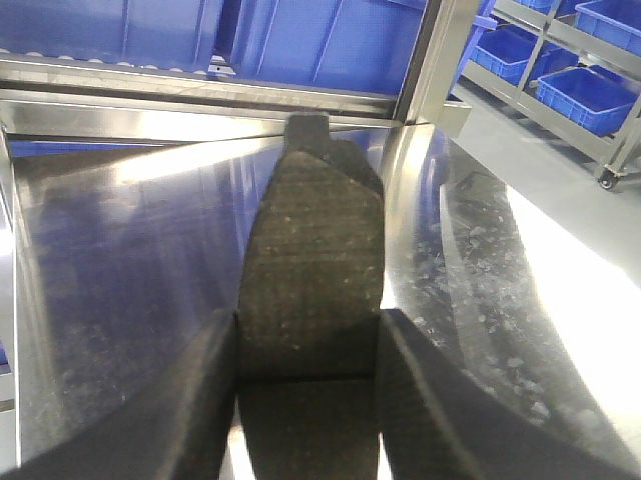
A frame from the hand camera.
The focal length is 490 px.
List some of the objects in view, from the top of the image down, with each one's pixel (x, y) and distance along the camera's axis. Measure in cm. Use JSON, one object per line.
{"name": "blue plastic bin", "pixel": [164, 34], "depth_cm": 67.8}
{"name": "blue plastic bin", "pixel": [358, 45], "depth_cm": 77.1}
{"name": "blue plastic bin", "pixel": [598, 104], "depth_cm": 254.1}

